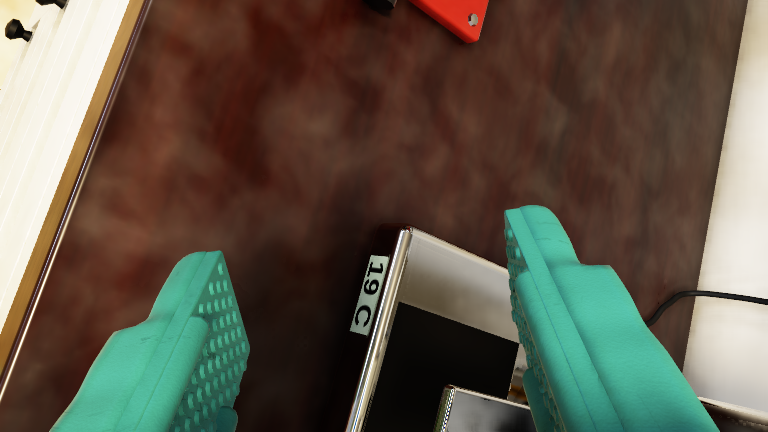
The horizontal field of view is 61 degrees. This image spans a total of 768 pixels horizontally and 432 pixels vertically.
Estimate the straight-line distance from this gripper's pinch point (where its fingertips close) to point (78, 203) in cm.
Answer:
22.5

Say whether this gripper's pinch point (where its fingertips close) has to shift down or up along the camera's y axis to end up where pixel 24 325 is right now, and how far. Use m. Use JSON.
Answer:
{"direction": "down", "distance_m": 0.036}

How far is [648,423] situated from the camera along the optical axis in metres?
0.081

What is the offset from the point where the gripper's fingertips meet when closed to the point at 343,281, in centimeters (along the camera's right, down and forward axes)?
(-2.3, 2.7, 26.9)

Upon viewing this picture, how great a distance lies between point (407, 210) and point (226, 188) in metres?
0.135

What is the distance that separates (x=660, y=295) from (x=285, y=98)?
46.1 centimetres

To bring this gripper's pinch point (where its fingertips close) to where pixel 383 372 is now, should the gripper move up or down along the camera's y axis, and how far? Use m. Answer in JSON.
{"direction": "down", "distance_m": 0.079}

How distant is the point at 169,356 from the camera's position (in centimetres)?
11.3

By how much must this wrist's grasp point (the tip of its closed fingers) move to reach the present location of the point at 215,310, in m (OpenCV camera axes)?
(-0.032, 0.004, -0.014)

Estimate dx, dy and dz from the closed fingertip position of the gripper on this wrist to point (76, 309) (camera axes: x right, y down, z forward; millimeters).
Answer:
(-148, 30, 170)

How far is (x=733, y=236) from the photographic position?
0.711 metres

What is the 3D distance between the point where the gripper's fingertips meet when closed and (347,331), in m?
0.275

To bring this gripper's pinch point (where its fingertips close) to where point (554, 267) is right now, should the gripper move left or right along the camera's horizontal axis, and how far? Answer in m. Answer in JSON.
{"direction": "right", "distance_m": 0.034}

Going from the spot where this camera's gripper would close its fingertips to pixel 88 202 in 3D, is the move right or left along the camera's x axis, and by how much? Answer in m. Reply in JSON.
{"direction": "left", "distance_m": 0.143}

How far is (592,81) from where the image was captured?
59.0cm

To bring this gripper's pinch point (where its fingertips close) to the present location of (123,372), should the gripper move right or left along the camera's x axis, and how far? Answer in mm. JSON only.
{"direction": "left", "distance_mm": 40}

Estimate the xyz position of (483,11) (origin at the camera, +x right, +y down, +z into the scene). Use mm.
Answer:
(73, -150, 483)

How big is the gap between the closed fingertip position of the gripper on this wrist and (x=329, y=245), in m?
0.264

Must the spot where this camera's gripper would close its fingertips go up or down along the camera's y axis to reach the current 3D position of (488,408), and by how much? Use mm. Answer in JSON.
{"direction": "down", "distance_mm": 72}

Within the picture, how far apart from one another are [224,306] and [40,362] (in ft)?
0.717
